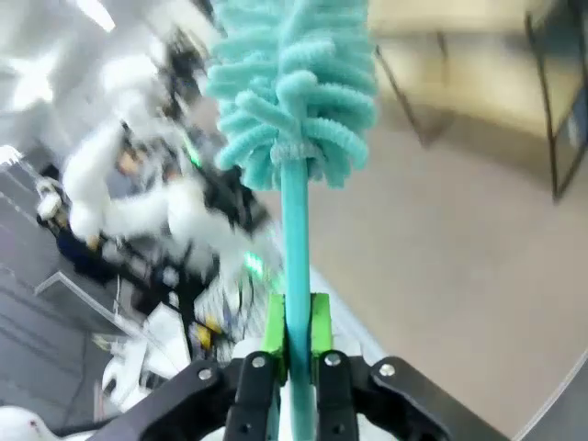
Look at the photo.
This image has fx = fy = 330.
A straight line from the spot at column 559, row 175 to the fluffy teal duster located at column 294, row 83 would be 678 mm long.
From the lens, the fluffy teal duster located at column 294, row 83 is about 97 mm away.
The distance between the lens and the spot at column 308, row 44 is 100 mm.
